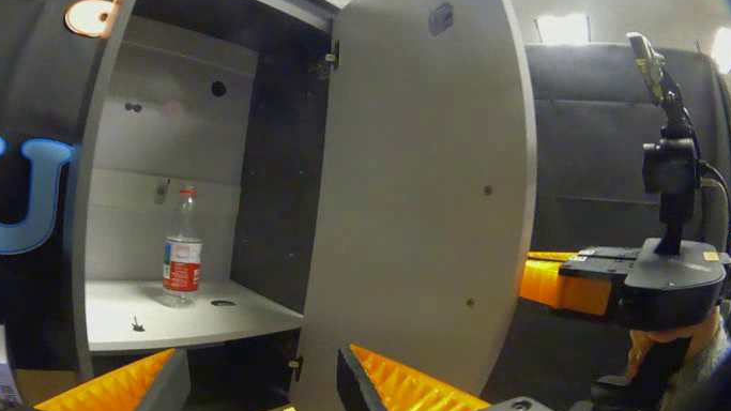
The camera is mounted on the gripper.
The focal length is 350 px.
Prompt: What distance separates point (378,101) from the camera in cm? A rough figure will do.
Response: 45

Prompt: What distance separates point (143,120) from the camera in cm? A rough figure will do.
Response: 53

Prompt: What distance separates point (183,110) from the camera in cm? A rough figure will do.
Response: 60

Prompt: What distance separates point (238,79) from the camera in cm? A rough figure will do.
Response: 70

